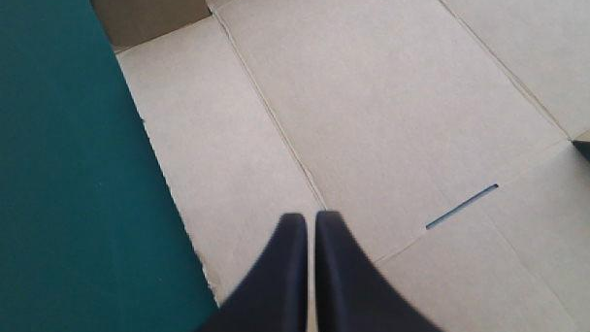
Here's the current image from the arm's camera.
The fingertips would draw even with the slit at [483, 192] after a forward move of 20.9cm.
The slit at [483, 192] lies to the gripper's right.
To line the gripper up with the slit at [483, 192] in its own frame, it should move 12.9cm to the right and 10.2cm down.
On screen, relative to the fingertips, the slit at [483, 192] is higher.
